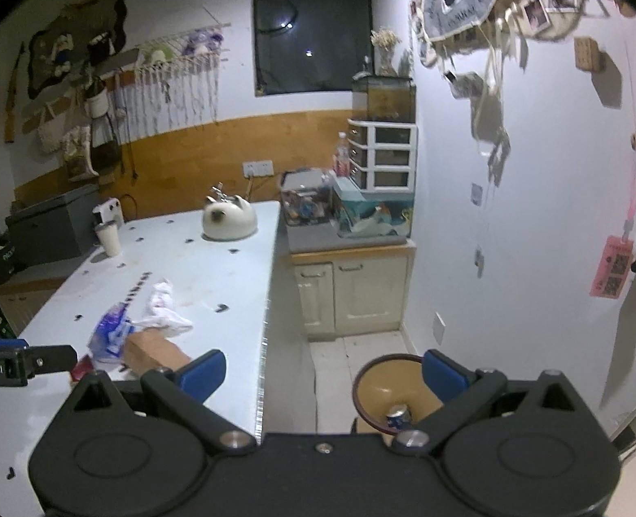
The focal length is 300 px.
Prompt: please estimate depth for the spot at <309, 140>
In metres, please.
Response: 1.65 m

Prompt: How much farther off is the spot at <433, 45> than the spot at <180, 412> in metres?
Response: 0.74 m

Prompt: Tell me which of the spot at <136, 190> and the spot at <358, 276> is more distant from the lens.
Response: the spot at <136, 190>

Prompt: Could you tell me how far apart the spot at <433, 45> and the spot at <309, 140> really are in metres?
Response: 0.96 m

Prompt: So how far is the spot at <180, 412> from the spot at <358, 276> in metres?
Response: 1.33 m

